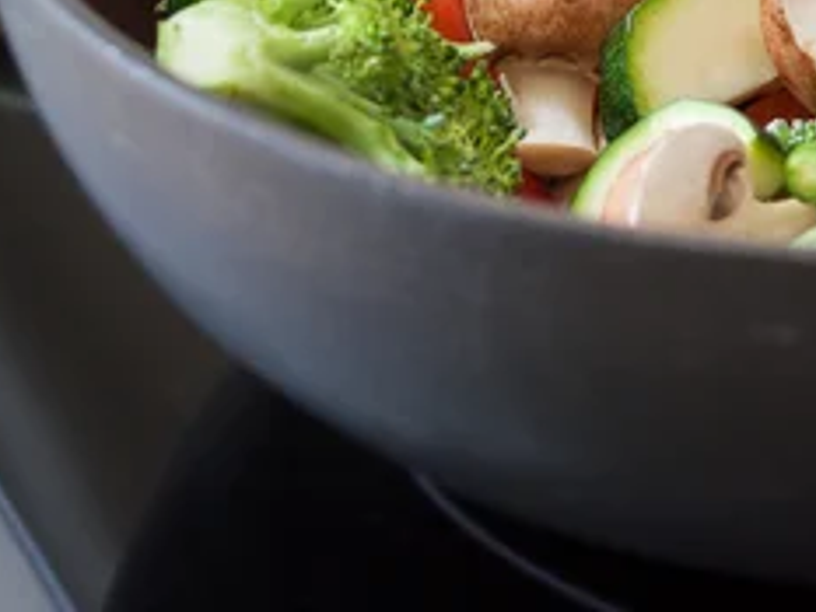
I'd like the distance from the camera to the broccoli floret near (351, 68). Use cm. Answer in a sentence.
In camera coordinates, the broccoli floret near (351, 68) has a depth of 58.2 cm.
